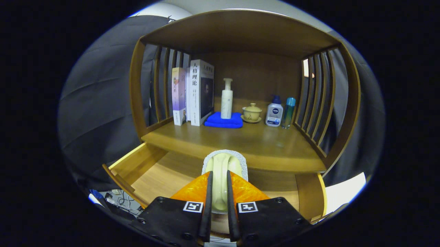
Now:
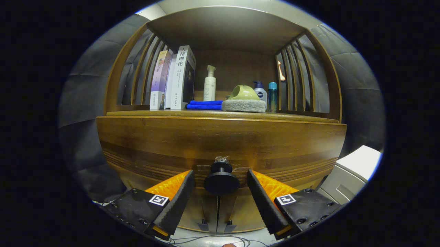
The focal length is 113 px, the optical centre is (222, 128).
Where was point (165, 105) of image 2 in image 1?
[187, 119]
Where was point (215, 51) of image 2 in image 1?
[235, 53]
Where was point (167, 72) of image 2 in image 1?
[185, 89]
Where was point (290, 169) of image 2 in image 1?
hidden
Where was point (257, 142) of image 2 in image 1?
hidden
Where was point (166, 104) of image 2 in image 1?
[188, 118]
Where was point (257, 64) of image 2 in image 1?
[281, 70]
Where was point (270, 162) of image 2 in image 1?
hidden
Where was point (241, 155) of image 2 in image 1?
hidden
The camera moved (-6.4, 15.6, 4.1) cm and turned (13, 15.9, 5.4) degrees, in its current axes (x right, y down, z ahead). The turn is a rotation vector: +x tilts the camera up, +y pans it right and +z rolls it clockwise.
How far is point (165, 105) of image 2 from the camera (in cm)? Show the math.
Same point in image 1: (187, 119)
Lens distortion: too large to triangulate
Estimated depth ≈ 33.5 cm
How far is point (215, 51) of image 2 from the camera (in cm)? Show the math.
Same point in image 1: (235, 53)
Lens distortion: too large to triangulate
Estimated depth ≈ 44.7 cm
